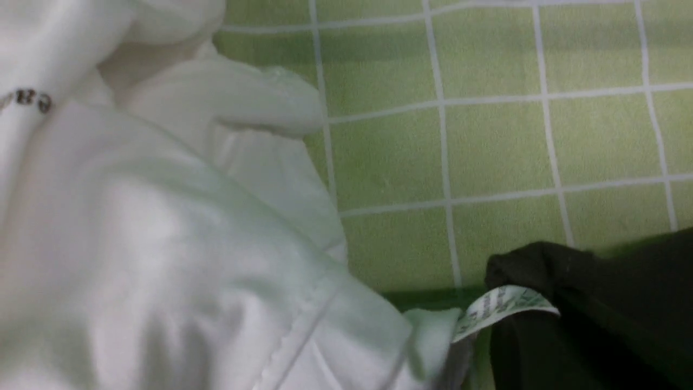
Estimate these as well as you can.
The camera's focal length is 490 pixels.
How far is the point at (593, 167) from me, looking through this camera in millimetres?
197
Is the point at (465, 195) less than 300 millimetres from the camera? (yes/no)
Yes
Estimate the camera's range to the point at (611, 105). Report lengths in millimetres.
200
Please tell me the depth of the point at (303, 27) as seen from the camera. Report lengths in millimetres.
195
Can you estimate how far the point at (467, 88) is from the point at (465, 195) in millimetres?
43
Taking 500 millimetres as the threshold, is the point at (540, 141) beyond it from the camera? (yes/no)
No
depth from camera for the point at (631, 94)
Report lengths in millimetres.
201
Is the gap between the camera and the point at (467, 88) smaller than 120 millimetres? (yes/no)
No
